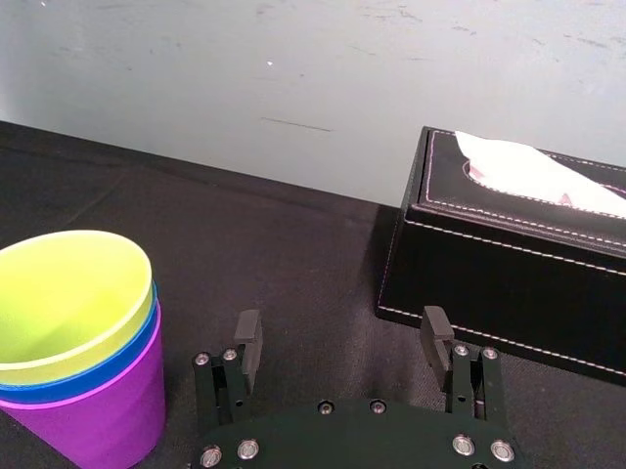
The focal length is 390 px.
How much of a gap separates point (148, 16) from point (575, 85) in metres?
0.62

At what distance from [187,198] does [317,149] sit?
13.20 inches

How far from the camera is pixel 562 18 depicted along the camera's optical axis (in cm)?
45.8

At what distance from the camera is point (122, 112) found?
28.07 inches

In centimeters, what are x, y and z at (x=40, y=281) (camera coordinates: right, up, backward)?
(-11.4, -1.7, -15.7)

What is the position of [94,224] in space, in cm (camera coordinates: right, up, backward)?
(-18.6, 1.4, -31.9)

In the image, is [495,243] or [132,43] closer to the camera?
[495,243]

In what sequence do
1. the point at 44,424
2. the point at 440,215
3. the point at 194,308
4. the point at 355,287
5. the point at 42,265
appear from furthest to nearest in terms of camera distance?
the point at 355,287
the point at 194,308
the point at 440,215
the point at 42,265
the point at 44,424

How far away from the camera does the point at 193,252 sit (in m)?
0.30

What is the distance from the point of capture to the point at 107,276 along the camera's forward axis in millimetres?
169

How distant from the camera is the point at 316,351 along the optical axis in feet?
0.81

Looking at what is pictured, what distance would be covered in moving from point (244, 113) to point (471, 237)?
1.732ft

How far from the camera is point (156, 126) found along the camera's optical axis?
0.71 metres

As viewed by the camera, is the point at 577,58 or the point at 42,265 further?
the point at 577,58

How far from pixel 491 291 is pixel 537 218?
0.05 m

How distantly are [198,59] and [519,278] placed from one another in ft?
1.93

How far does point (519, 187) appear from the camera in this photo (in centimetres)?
23.7

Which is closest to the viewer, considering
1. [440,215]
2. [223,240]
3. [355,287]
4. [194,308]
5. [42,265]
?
[42,265]

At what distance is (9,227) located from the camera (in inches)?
12.03

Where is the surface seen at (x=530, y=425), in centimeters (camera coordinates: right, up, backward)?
(12.3, -10.7, -22.0)

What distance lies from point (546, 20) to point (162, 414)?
571 millimetres

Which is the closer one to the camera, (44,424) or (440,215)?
(44,424)

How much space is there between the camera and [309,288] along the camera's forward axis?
0.943 ft
